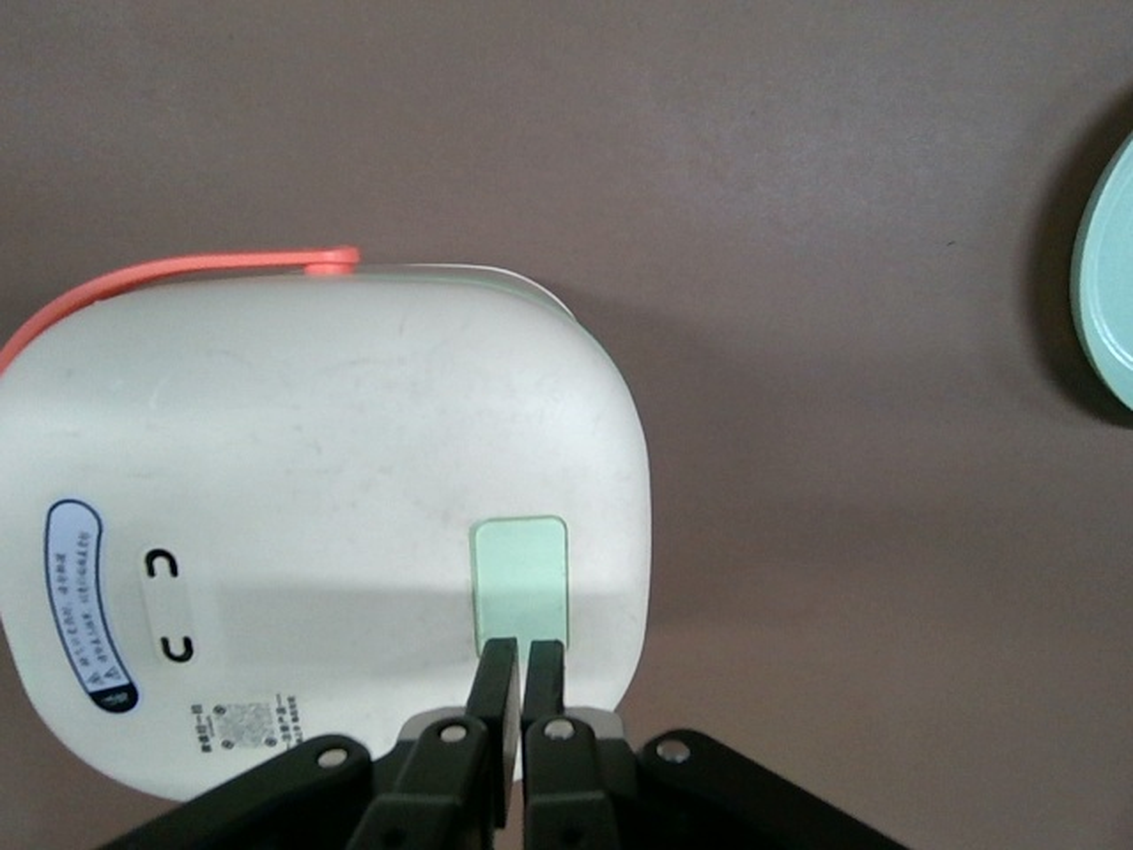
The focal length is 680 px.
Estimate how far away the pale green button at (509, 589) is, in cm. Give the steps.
Actual span ≈ 2.5 cm
Edge pixels: (473, 589), (567, 589)
Apparent span = 567 - 473 = 94 px
Distance from the camera = focal length × actual span / apparent span = 680 × 2.5 / 94 = 18.1 cm
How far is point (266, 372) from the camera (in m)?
0.168
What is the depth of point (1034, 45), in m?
0.326
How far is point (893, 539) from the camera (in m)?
0.394
